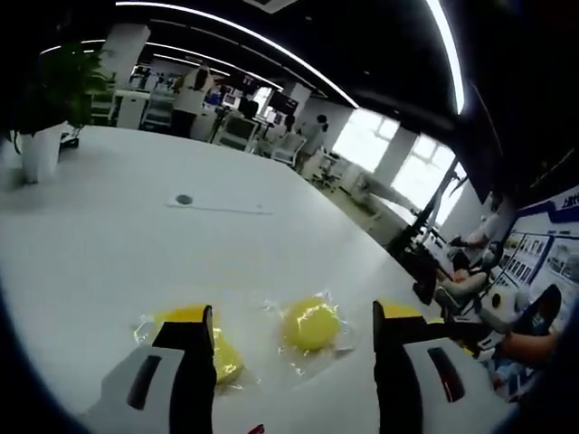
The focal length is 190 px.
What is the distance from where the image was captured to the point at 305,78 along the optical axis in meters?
4.802

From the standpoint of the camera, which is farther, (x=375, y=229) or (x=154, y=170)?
(x=375, y=229)

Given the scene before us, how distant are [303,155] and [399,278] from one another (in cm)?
322.9

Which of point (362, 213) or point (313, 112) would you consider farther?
point (313, 112)

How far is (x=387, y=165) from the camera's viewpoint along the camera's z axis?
175.78 inches

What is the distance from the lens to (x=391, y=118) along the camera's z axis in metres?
4.312

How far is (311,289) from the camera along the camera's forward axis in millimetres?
351

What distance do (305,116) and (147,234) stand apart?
23.248ft

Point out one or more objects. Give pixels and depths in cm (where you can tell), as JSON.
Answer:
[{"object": "squarish block", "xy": [225, 353], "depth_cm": 14.8}, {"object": "small dark disc", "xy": [185, 199], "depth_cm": 39.8}, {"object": "plant", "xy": [50, 99]}, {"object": "round block", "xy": [311, 325], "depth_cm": 23.1}]

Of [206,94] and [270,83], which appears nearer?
[206,94]

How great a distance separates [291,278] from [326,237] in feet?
0.823

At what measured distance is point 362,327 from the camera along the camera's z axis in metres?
0.309

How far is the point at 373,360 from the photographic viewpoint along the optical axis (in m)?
0.245

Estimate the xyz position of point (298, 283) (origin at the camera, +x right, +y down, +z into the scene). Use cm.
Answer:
(1.0, 12.5, 34.9)

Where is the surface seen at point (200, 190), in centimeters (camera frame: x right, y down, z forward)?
(-24.5, -7.2, 46.2)

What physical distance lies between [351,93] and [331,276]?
5358mm

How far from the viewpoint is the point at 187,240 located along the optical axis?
305mm

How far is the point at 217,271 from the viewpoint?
283 mm
